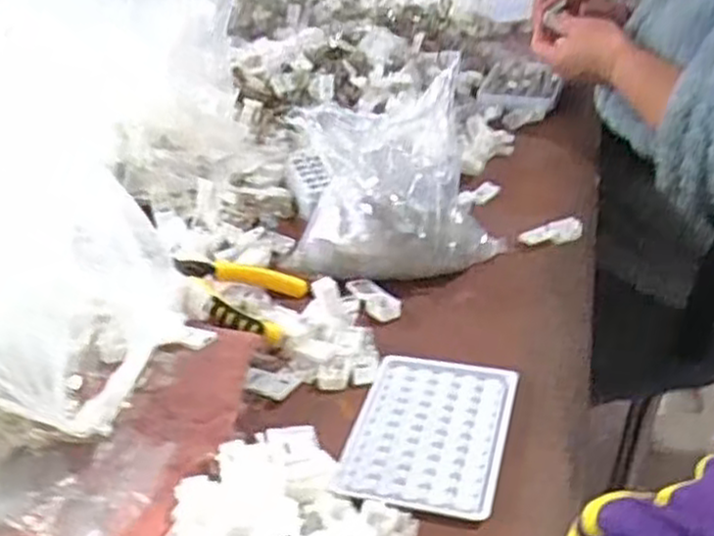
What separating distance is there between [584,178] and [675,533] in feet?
1.80

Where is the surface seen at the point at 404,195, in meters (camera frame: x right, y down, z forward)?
(0.038, -0.058, 0.626)

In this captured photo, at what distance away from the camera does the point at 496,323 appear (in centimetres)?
59.8

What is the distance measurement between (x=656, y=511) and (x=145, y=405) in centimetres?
29.9

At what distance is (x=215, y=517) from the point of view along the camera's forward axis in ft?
1.37

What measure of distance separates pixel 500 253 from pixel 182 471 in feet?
1.11

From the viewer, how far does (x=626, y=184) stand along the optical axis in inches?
34.60

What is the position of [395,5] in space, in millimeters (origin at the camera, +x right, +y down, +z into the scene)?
(53, -360, 1085)

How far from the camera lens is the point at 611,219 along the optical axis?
89.1 cm

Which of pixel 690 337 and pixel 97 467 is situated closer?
pixel 97 467

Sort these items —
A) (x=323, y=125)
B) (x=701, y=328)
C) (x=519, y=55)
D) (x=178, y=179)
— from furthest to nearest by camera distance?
(x=519, y=55) → (x=701, y=328) → (x=178, y=179) → (x=323, y=125)

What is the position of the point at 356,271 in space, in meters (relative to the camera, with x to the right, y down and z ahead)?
(-0.001, 0.003, 0.647)

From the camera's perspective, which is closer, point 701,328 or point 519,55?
point 701,328

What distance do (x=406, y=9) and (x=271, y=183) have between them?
43.6cm

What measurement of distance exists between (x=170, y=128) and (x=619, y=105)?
474 millimetres

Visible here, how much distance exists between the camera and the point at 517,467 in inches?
18.83

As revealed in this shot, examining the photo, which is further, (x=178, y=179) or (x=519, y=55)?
(x=519, y=55)

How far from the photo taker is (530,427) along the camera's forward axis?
507 mm

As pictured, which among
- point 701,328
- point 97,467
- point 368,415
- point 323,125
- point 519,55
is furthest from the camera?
point 519,55

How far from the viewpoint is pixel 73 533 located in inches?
16.64

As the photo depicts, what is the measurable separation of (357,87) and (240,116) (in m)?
0.14

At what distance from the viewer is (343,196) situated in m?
0.64

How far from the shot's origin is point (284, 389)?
0.54m
